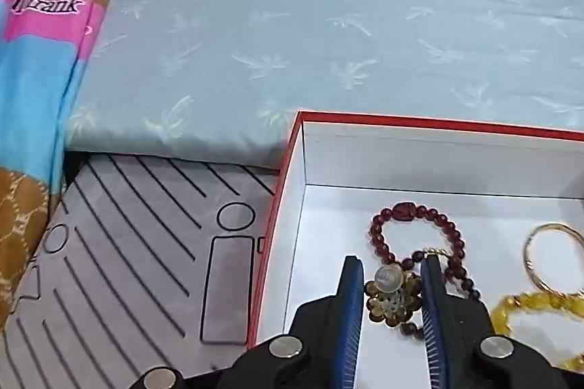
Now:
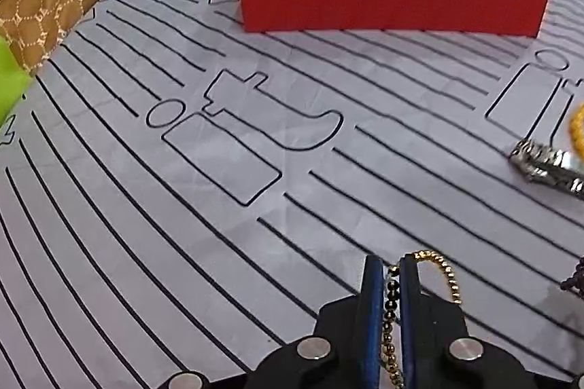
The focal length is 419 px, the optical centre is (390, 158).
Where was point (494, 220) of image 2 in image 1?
out of view
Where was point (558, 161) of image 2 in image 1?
out of view
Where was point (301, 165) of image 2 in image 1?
out of view
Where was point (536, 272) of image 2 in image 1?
out of view
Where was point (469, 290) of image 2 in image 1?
out of view
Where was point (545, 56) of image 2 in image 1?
out of view
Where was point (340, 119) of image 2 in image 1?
out of view
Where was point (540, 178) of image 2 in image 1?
out of view
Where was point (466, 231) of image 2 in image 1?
out of view
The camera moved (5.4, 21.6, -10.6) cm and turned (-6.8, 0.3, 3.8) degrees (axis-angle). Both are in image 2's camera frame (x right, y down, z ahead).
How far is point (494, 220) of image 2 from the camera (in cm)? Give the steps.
In image 1: out of view, so can't triangulate
Depth ~ 19.7 cm
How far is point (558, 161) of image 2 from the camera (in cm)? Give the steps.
In image 1: out of view, so can't triangulate
Depth ~ 20.5 cm
